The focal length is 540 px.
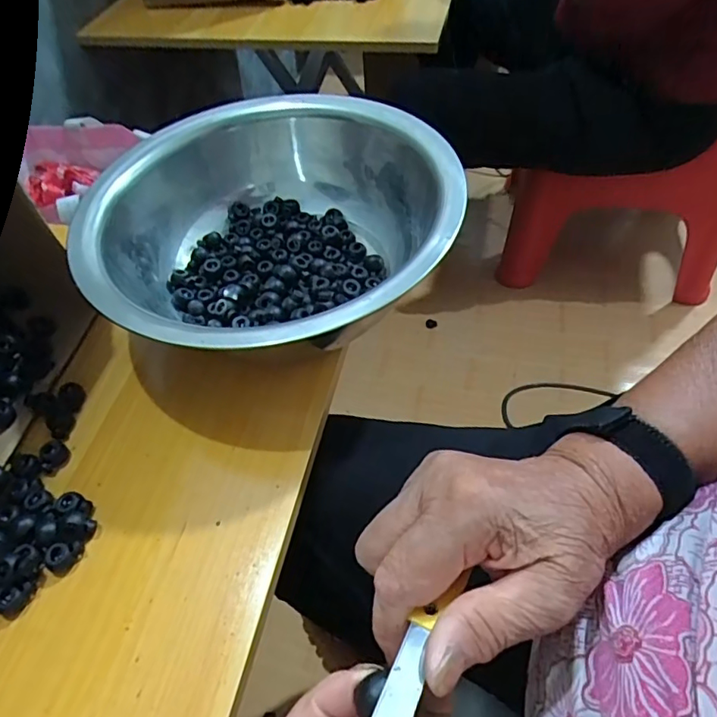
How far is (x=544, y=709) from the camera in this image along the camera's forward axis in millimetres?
251

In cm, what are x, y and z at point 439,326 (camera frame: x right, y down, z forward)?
(16.3, -6.5, 108.6)

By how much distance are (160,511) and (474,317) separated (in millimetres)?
853

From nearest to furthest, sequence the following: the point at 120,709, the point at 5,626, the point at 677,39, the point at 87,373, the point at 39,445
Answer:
the point at 120,709 < the point at 5,626 < the point at 39,445 < the point at 87,373 < the point at 677,39

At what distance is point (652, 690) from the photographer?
20.0cm

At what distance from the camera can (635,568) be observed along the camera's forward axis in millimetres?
238

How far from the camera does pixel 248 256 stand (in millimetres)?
479

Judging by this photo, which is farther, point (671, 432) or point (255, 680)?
point (255, 680)

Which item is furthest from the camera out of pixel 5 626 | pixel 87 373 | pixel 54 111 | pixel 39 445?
pixel 54 111

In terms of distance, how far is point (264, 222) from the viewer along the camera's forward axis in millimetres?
504

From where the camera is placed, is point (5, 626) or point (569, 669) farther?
point (5, 626)

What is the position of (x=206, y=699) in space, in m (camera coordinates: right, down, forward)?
(-0.083, 0.186, 0.292)

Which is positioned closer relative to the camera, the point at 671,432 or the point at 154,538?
the point at 671,432

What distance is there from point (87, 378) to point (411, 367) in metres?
0.688

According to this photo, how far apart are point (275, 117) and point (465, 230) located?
83.1 cm

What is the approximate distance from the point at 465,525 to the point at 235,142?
1.291 feet

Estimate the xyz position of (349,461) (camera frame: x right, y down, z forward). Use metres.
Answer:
(-0.007, 0.075, 0.391)

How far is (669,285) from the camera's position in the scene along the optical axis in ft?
3.684

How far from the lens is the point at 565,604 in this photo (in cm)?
20.4

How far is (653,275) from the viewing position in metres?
1.142

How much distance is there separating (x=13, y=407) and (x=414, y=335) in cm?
77.2

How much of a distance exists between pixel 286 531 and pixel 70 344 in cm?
24.6

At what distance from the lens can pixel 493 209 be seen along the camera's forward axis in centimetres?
128.9
